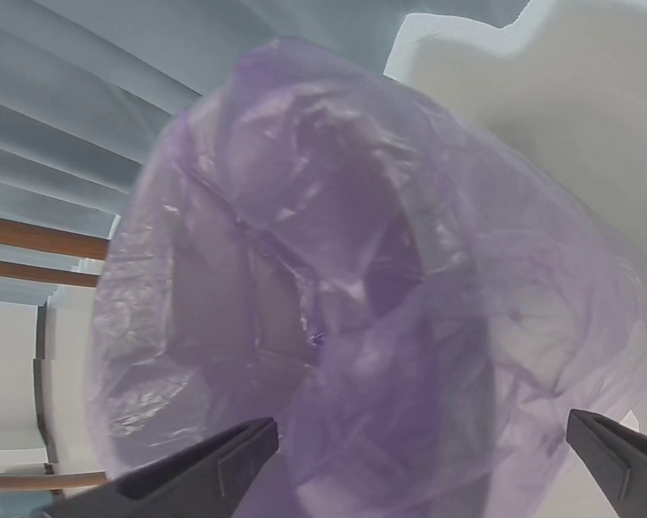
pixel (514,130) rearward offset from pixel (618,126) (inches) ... 2.8
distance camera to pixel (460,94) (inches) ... 12.2
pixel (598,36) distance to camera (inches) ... 8.2
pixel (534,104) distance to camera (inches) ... 9.9
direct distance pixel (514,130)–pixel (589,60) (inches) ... 4.7
